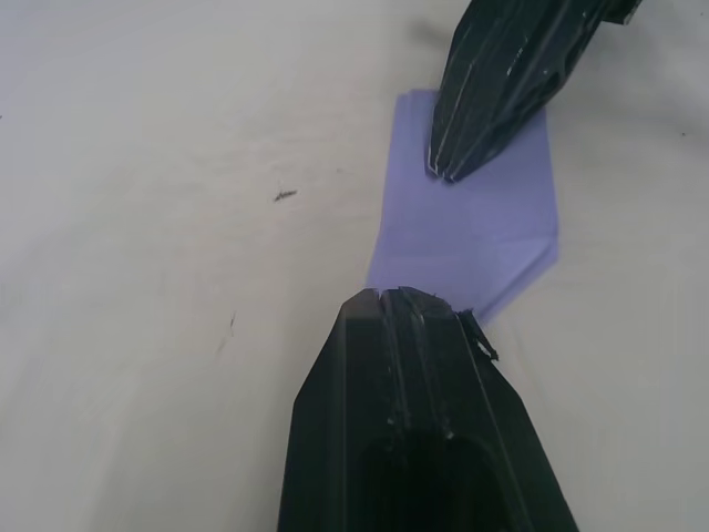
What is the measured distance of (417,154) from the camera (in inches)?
5.11

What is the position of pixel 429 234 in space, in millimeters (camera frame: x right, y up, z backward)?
(19, 8, -109)

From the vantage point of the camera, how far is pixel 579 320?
0.321ft

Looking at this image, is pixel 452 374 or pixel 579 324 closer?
pixel 452 374

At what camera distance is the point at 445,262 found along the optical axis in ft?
0.343

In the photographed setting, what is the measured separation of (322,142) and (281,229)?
0.037 meters

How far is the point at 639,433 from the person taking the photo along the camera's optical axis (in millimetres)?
85

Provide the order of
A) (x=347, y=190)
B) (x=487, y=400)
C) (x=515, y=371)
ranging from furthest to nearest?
(x=347, y=190) > (x=515, y=371) > (x=487, y=400)

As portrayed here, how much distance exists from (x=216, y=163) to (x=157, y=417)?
3.33 inches

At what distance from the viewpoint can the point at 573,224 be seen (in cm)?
11.0

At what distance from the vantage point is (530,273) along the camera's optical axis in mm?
101

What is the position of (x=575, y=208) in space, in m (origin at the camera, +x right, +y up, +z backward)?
(0.058, 0.015, -0.114)

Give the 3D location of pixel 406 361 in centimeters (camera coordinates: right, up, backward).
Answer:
(0.7, -1.4, -6.4)

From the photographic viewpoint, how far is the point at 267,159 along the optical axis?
142mm

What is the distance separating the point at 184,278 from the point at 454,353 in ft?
0.266

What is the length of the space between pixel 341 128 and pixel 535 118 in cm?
6.0

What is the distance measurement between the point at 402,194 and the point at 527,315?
0.045 m

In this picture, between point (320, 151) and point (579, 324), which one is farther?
point (320, 151)

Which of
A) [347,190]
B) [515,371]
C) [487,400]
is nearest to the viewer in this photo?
[487,400]

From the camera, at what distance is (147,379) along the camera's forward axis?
10.1 centimetres

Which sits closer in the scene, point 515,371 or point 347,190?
point 515,371

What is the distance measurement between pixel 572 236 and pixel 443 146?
1.56 inches

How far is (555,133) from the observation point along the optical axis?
126 mm
